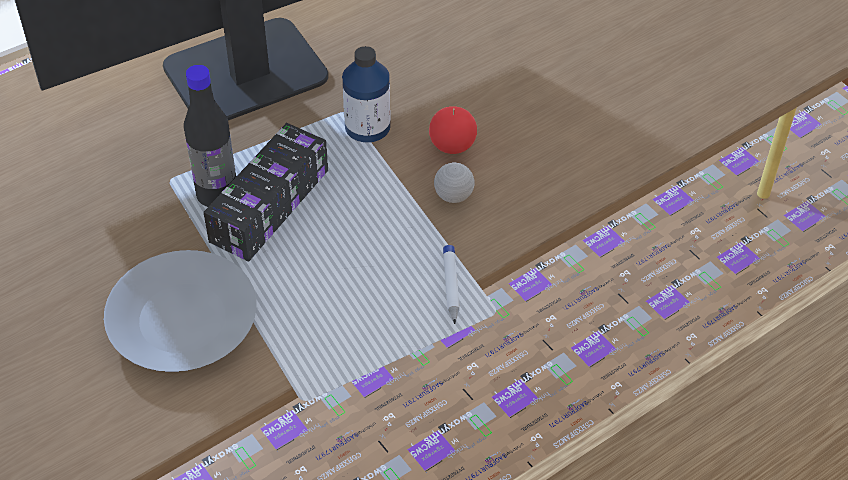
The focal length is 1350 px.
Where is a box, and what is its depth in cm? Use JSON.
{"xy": [266, 191], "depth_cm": 182.9}
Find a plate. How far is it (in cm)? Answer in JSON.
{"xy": [180, 310], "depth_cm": 177.5}
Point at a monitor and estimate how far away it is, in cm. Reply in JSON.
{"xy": [159, 24], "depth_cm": 191.8}
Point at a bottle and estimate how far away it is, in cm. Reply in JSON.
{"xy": [207, 138], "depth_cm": 178.9}
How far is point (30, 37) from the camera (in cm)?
182.2
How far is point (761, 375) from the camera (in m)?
1.585
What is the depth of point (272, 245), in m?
1.852
